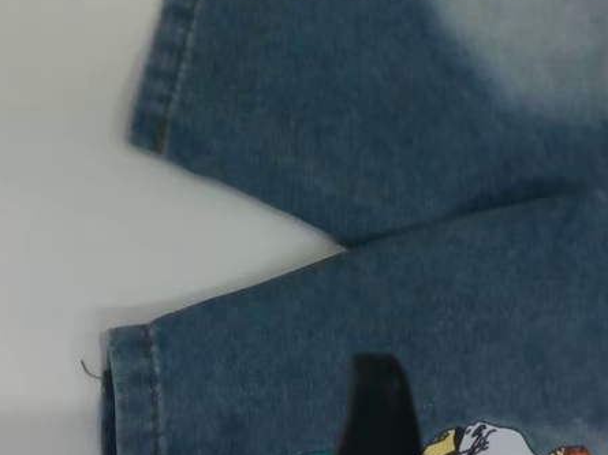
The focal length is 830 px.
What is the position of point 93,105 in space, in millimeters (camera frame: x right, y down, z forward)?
(-91, -53, 360)

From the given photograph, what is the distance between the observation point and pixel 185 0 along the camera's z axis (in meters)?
0.386

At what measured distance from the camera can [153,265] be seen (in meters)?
0.350

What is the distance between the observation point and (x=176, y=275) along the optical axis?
35.1 cm

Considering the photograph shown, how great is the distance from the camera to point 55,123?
35.3 centimetres

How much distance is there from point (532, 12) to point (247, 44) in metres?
0.158

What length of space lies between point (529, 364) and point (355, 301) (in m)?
0.083

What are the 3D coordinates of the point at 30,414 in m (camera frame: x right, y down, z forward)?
(-0.105, 0.072, 0.319)

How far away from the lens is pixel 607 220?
16.08 inches

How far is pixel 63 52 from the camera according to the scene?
363 millimetres

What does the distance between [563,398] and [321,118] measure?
0.545ft

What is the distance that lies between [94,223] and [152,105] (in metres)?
0.060

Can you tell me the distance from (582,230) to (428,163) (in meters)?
0.079

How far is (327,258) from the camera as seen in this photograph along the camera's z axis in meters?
0.370

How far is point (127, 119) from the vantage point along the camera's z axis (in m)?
0.363

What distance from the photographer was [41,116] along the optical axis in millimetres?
352

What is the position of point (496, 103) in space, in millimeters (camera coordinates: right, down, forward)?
(96, -62, 423)

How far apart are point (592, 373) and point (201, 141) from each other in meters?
0.205
